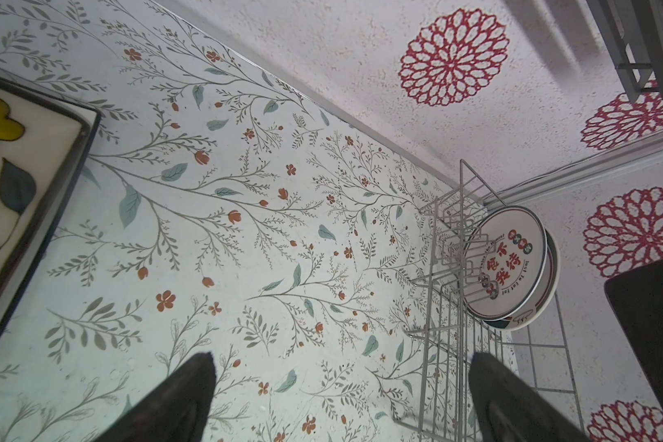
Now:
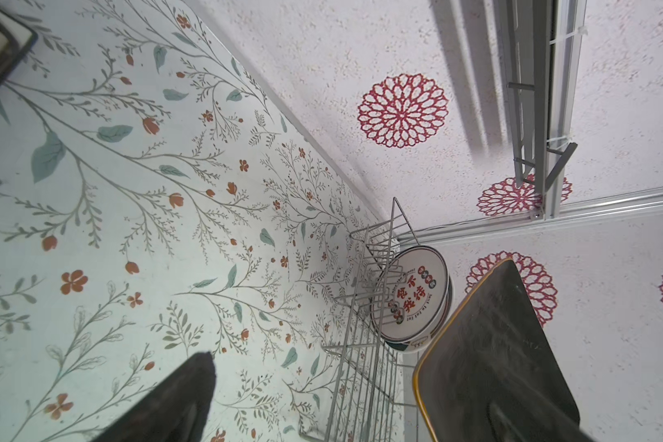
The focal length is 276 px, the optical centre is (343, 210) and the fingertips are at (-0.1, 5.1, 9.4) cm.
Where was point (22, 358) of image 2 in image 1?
[140, 364]
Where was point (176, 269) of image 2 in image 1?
[244, 278]
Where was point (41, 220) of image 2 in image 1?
[133, 256]
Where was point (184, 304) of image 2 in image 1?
[257, 306]
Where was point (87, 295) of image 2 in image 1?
[177, 310]
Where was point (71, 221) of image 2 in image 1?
[155, 252]
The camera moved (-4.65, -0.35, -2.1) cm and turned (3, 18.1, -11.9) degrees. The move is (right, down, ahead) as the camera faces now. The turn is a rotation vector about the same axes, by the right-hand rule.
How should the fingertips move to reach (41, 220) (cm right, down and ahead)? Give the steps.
Same point in image 1: (133, 256)
Lens distortion: small
Without the rotation = (133, 256) rotated by (-3, -18.1, 11.9) degrees = (-69, 218)
Shift in x = -69 - 41 = -110 px
Pixels from centre = -69 - 343 = -412 px
Depth = (focal length * move right - pixels from centre * move ahead) / shift = (276 * (-4.65) - (-412) * (-2.1)) / (-110) = (-1283.4 - 865.2) / (-110) = -2148.6 / (-110) = 19.5 cm
Right of the camera = (x - centre x) * depth / focal length = (41 - 343) * 19.5 / 276 = -21.3 cm
Down from the camera = (y - centre y) * depth / focal length = (220 - 210) * 19.5 / 276 = 0.7 cm
From the fingertips = (right, down, depth) - fingertips = (-21.3, 0.7, 19.5) - (-0.1, 5.1, 9.4) = (-21.2, -4.4, 10.1) cm
Would closing now pinch that exact spot? no
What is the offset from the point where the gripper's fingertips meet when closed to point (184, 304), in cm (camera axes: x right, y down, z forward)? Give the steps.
Same point in image 1: (257, 306)
Lens distortion: small
Without the rotation = (257, 306) rotated by (-3, -18.1, 11.9) degrees = (119, 308)
Shift in x = 119 - 184 = -65 px
Pixels from centre = 119 - 343 = -224 px
Depth = (focal length * move right - pixels from centre * move ahead) / shift = (276 * (-4.65) - (-224) * (-2.1)) / (-65) = (-1283.4 - 470.4) / (-65) = -1753.8 / (-65) = 27.0 cm
Right of the camera: about -15.5 cm
Down from the camera: about 8.5 cm
From the fingertips = (right, down, depth) - fingertips = (-15.5, 8.5, 27.0) - (-0.1, 5.1, 9.4) = (-15.4, 3.4, 17.6) cm
Would closing now pinch that exact spot? no
